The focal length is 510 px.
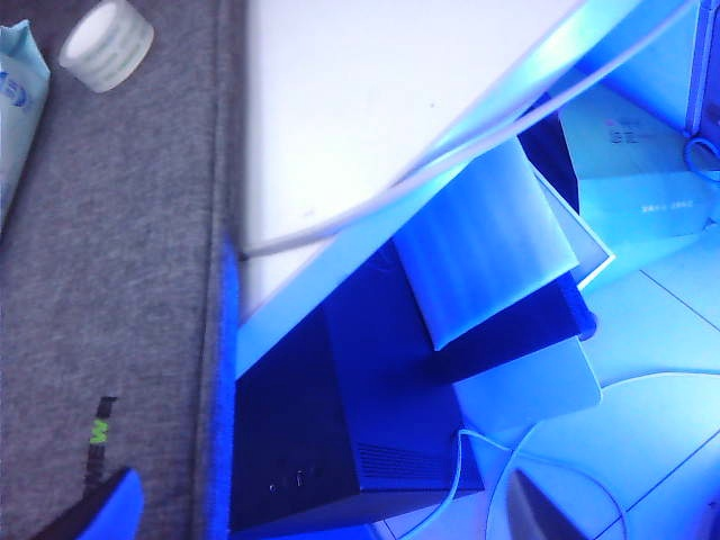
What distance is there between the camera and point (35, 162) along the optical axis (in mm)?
270

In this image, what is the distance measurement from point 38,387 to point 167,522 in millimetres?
86

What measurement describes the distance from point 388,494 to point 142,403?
415 millimetres

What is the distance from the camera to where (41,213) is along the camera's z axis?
0.25m

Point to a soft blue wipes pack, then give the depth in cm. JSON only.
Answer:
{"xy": [17, 101], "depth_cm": 27.7}

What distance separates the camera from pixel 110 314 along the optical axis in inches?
7.74

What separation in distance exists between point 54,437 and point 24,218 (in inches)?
4.93

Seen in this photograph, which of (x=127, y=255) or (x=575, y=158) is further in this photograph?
(x=575, y=158)

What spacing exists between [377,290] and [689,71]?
1.692 feet

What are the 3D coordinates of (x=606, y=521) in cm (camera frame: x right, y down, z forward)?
(35.9, 37.9, 77.7)

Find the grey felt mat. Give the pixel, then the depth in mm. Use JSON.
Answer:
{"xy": [114, 282], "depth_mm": 204}

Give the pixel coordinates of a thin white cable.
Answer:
(453,158)

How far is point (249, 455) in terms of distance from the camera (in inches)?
20.93

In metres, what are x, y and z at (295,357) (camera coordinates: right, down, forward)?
(-0.079, 0.092, 0.545)

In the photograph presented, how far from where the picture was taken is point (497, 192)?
71.8 centimetres

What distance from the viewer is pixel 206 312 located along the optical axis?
0.18 metres

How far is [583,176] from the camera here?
0.75 m

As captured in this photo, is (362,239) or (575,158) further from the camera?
(575,158)

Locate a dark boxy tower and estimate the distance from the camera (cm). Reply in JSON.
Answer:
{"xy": [339, 428], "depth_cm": 49.3}

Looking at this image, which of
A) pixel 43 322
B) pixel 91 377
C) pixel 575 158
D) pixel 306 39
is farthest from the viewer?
pixel 575 158

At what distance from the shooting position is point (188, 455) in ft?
0.52
